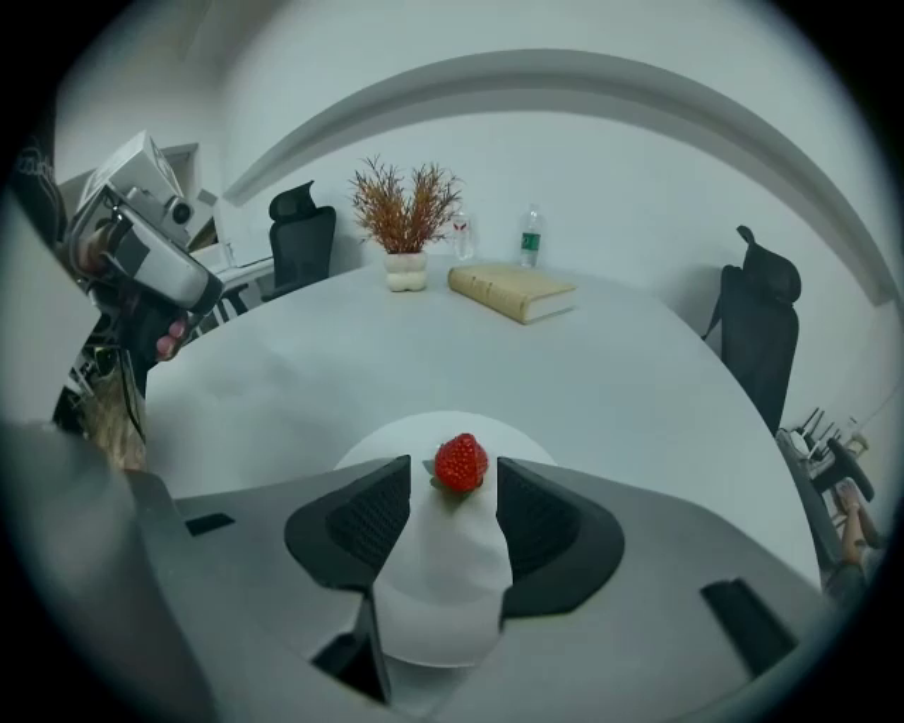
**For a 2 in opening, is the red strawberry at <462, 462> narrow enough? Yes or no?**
Yes.

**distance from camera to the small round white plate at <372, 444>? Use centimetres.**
14.0 cm.

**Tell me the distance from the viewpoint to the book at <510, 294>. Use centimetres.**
32.3 cm.

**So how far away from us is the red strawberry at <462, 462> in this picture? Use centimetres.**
11.3 cm.

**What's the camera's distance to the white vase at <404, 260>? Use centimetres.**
40.9 cm.

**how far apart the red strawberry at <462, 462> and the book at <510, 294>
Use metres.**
0.277 m.

